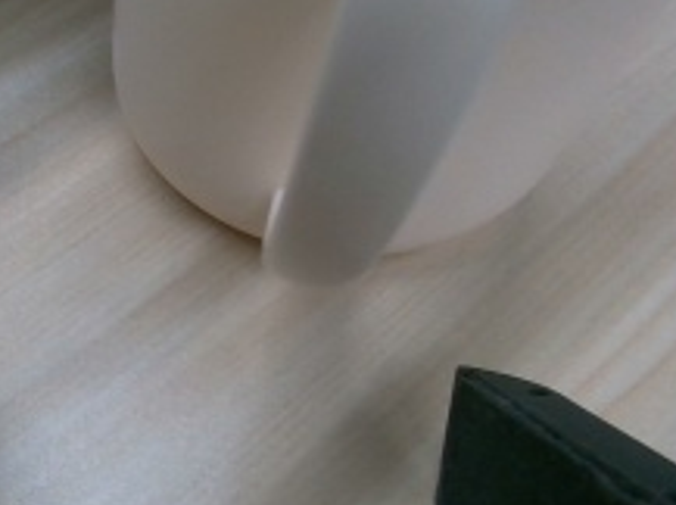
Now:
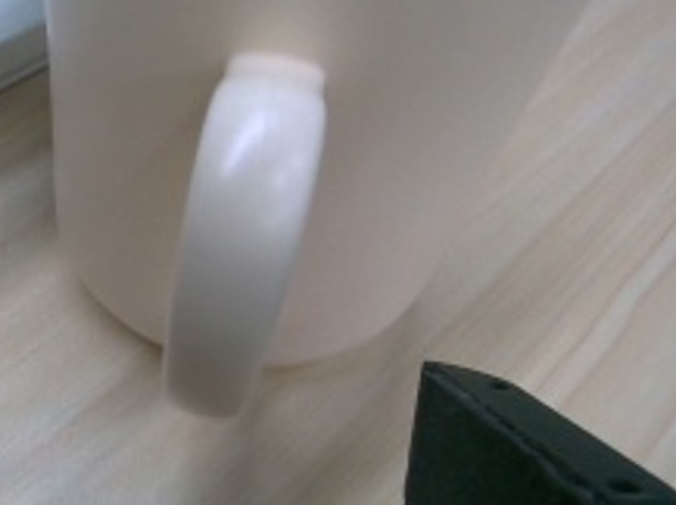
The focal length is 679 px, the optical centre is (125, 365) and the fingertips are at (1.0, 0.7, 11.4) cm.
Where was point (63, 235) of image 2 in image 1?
[124, 106]
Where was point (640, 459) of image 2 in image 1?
out of view
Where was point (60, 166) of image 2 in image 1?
[119, 32]
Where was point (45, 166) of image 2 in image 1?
[99, 33]
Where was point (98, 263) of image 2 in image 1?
[167, 136]
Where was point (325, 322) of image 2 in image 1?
[433, 207]
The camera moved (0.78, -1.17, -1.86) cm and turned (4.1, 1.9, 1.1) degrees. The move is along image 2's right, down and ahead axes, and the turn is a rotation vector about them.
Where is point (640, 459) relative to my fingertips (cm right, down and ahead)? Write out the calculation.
Same point in image 1: out of view, so can't triangulate
Depth ≈ 13.5 cm
Right of the camera ≈ 10.4 cm
Down from the camera ≈ 1.9 cm
From the fingertips = (right, down, depth) - fingertips = (10.4, 1.9, 13.5) - (1.0, 0.7, 11.4) = (9.4, 1.2, 2.1) cm
Between the fingers? no
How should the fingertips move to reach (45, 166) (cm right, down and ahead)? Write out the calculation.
Same point in image 1: (99, 33)
Lens distortion: small
Corrected for the turn = (99, 33) rotated by (-4.1, -1.9, -1.1) degrees = (72, 91)
Shift in y = 91 - 166 = -75 px
Pixels from centre = 91 - 365 = -274 px
Depth = (focal length · move down - pixels from centre · move ahead) / shift = (679 · (-1.17) - (-274) · (-1.86)) / (-75) = (-794.43 - 509.64) / (-75) = -1304.07 / (-75) = 17.4 cm
Right of the camera = (x - centre x) · depth / focal length = (45 - 125) · 17.4 / 679 = -2.1 cm
Down from the camera = (y - centre y) · depth / focal length = (166 - 365) · 17.4 / 679 = -5.1 cm
From the fingertips = (right, down, depth) - fingertips = (-2.1, -5.1, 17.4) - (1.0, 0.7, 11.4) = (-3.1, -5.8, 6.0) cm
Between the fingers? no
